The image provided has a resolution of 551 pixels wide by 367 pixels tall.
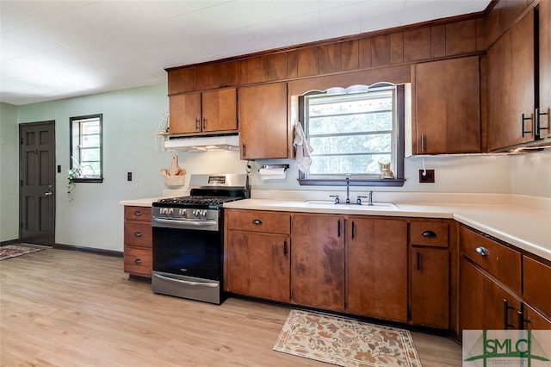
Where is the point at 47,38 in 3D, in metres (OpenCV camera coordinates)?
(-2.09, -1.33, 2.28)

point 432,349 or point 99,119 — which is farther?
point 99,119

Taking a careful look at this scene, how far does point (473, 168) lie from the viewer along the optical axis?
2182mm

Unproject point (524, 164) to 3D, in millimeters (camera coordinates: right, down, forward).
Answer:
(1937, -151, 1925)

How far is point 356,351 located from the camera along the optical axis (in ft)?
5.43

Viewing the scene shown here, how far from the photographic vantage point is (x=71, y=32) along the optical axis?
2.18 m

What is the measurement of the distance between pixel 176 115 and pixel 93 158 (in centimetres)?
204

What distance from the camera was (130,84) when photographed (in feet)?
11.3

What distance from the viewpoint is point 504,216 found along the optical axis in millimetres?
1579

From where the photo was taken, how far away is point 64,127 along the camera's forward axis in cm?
403

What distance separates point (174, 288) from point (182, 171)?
144 cm

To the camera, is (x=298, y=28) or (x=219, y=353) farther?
(x=298, y=28)

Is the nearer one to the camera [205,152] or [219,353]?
[219,353]

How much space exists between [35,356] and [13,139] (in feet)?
14.7

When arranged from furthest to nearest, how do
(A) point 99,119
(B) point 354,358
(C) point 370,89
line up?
(A) point 99,119
(C) point 370,89
(B) point 354,358

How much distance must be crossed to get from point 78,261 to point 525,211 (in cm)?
494

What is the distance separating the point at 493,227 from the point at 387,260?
30.0 inches

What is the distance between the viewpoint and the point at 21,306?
88.5 inches

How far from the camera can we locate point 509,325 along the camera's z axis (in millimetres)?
1123

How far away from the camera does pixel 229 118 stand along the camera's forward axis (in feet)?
8.66

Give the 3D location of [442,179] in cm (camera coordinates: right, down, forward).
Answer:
(153, -4, 226)

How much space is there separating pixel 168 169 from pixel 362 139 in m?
2.47

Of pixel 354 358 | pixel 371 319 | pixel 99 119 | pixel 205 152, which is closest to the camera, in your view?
pixel 354 358
